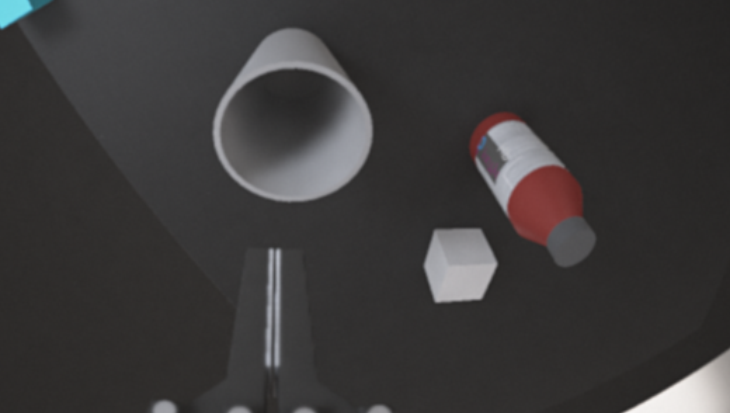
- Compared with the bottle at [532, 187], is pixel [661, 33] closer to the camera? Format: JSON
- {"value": false}
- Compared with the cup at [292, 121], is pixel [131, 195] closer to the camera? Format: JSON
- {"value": false}
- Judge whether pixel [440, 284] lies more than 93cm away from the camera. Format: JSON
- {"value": false}
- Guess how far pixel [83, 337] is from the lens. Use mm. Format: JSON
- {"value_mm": 1663}
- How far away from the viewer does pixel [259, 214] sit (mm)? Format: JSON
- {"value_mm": 359}
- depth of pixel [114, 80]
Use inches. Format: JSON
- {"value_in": 10.4}
